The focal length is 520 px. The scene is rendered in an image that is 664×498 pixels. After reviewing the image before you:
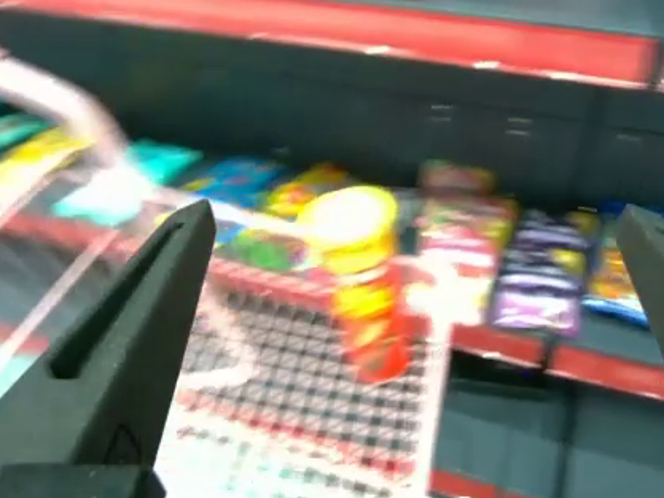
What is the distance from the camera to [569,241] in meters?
0.771

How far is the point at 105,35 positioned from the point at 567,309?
0.923 m

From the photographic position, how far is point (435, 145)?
872 mm

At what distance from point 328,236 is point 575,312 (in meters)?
0.439

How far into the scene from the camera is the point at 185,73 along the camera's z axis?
97.1 centimetres

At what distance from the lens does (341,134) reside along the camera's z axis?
36.53 inches

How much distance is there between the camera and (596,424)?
0.981 m

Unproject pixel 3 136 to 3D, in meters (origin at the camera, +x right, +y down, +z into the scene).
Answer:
(-0.663, -0.231, 1.110)

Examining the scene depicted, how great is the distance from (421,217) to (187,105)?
1.671 feet

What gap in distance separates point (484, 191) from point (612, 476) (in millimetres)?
583

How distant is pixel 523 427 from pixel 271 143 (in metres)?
0.747

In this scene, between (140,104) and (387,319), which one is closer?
(387,319)

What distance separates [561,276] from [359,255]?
437 millimetres

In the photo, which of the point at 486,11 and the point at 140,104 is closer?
the point at 486,11

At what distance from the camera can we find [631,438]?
95.5 cm

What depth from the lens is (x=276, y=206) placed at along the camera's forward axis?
2.929ft

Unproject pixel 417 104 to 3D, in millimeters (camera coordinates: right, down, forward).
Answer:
(142, -235, 828)

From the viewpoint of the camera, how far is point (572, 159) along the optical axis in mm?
790

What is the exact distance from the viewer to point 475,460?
0.971 metres

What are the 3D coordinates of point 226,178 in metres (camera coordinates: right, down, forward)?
(-0.187, -0.127, 0.960)

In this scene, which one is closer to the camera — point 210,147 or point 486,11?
point 486,11

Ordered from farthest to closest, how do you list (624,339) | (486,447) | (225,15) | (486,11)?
(486,447), (624,339), (225,15), (486,11)

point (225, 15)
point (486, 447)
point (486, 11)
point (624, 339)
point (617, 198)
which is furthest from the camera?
point (486, 447)
